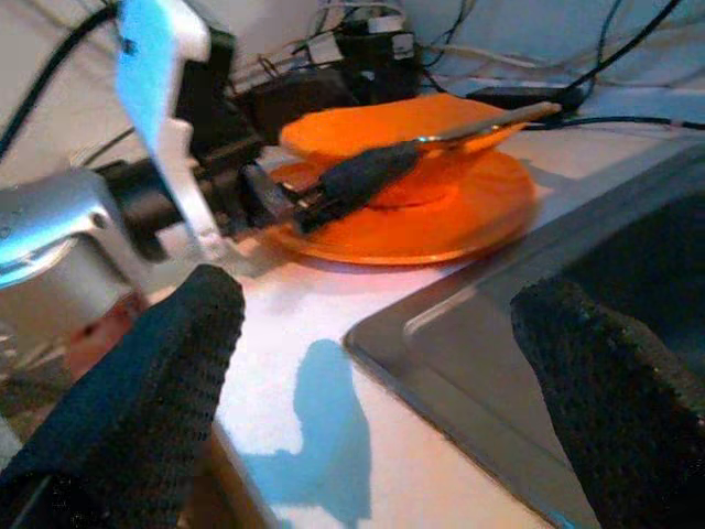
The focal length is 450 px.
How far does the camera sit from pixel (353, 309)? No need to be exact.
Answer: 0.25 m
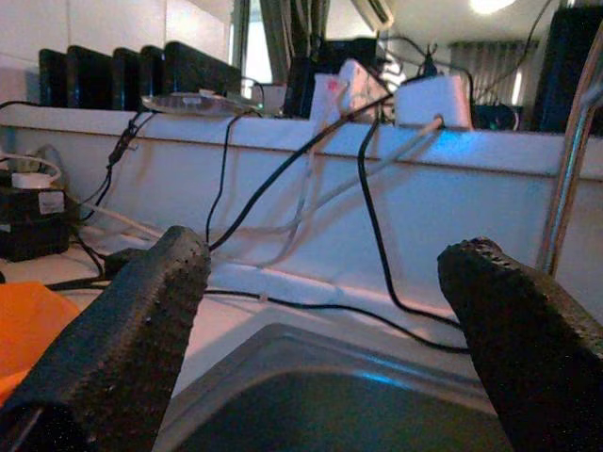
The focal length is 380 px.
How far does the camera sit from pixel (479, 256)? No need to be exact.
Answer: 0.09 m
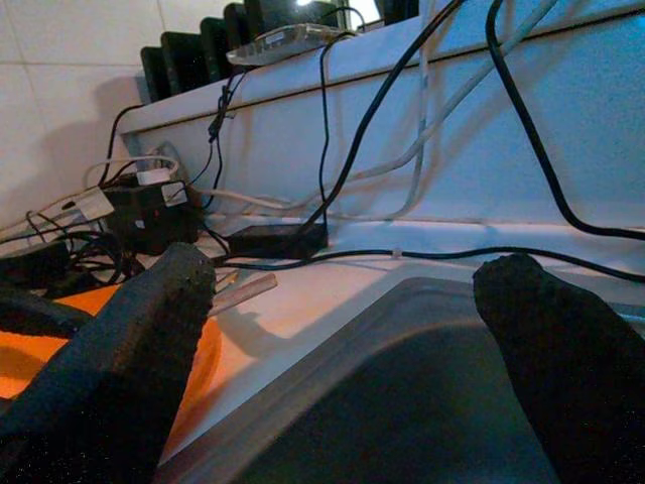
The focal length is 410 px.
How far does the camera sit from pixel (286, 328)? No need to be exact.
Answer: 0.34 m
